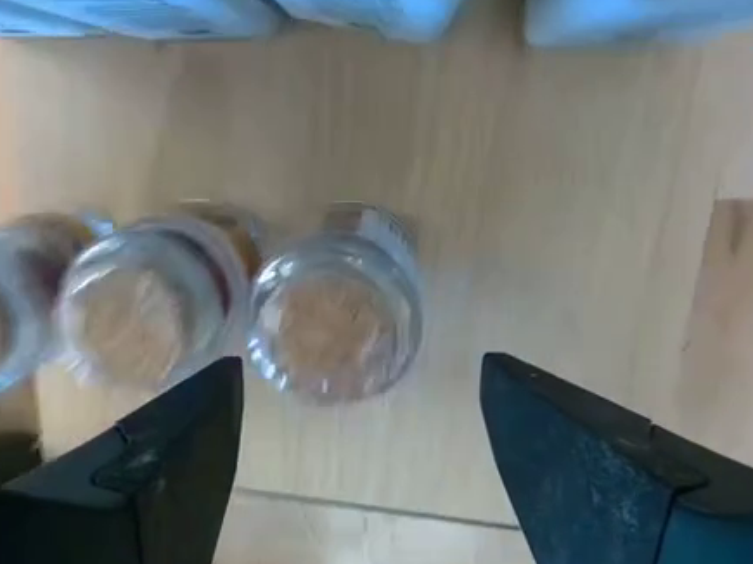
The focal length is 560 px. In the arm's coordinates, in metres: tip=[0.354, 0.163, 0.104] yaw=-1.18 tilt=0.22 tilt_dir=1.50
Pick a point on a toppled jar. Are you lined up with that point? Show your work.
Toppled jar: pixel (334, 336)
Where the gripper would land: (364, 367)
Error right in the picture ≈ -0.007 m
Error up in the picture ≈ 0.006 m
Picture right, in the arm's axes = (cos(yaw), sin(yaw)) = (cos(-1.18), sin(-1.18)) = (0.381, -0.925)
Picture up, in the arm's axes = (-sin(yaw), cos(yaw)) = (0.925, 0.381)
Move = error right × picture right + error up × picture up = -0.007 × (0.381, -0.925) + 0.006 × (0.925, 0.381) = (0.003, 0.009) m
Goal = tip + move = (0.354, 0.163) + (0.003, 0.009) = (0.357, 0.172) m
Distance to move = √(0.003² + 0.009²) = 0.009 m
Lined up (within 0.02 m)? 0.009 < 0.02, so yes
